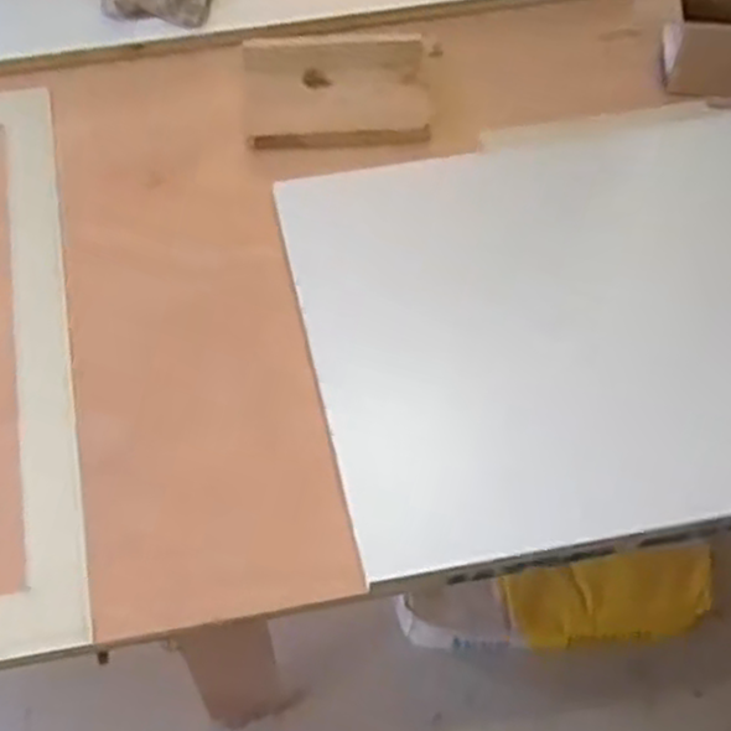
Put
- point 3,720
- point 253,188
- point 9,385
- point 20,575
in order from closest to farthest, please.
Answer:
1. point 20,575
2. point 9,385
3. point 253,188
4. point 3,720

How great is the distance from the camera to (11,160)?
3.447 feet

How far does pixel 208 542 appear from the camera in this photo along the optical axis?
0.79 meters

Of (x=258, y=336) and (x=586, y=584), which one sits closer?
(x=258, y=336)

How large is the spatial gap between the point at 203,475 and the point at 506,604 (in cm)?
80.1

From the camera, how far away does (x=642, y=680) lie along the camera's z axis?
1.44 m

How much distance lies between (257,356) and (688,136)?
1.834 ft

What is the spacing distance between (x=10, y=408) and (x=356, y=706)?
2.788 feet

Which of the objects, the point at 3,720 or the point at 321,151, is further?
the point at 3,720

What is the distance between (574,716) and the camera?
141.9 cm

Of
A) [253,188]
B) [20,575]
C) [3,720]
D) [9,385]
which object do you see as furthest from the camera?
[3,720]

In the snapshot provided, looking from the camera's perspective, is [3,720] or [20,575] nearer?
[20,575]

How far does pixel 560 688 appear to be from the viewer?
56.57 inches

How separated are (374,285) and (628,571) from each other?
0.83 m

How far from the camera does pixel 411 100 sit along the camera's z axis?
1086mm

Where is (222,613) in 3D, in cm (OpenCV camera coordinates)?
(-11.9, 20.6, 73.4)

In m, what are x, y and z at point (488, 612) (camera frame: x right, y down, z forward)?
(0.202, 0.405, 1.465)

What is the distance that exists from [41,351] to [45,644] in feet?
1.01

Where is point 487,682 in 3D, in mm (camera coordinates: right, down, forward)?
(199, 516, 1443)

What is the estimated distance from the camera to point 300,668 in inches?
57.38

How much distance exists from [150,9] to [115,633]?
79.8 centimetres

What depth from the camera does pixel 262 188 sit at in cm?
104.3

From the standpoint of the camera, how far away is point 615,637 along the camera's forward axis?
1.48 m
